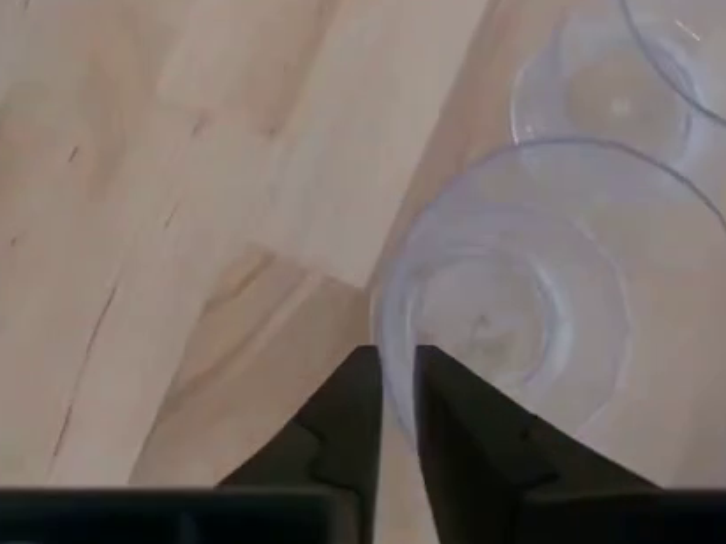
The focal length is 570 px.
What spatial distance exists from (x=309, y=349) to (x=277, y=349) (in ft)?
0.03

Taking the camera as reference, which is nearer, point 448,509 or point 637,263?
point 448,509

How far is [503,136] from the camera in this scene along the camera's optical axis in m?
0.19

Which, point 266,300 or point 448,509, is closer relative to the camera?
point 448,509

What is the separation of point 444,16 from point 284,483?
0.17 m

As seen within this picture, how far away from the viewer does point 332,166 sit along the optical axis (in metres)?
0.19

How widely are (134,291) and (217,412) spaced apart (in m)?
0.05

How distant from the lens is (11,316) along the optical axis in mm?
179

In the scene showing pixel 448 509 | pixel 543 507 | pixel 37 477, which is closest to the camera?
pixel 543 507

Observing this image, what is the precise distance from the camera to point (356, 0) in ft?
0.63

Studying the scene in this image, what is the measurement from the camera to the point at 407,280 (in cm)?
18.4

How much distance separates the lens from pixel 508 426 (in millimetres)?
74

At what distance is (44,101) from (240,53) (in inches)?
2.60

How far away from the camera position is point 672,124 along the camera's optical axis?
0.19m

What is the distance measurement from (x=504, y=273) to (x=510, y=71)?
68 millimetres

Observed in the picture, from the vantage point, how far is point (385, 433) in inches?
7.12

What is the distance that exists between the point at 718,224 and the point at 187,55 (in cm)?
18.3

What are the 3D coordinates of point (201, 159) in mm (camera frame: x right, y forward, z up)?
(-52, 185, 37)

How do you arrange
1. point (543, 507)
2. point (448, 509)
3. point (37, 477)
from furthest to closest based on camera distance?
point (37, 477) → point (448, 509) → point (543, 507)

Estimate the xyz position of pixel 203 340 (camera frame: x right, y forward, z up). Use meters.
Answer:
(-0.051, 0.181, -0.022)

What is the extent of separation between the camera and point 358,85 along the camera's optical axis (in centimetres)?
18.9

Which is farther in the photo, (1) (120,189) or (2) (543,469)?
(1) (120,189)

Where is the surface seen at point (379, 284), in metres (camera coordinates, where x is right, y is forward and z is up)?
(0.005, 0.184, -0.004)
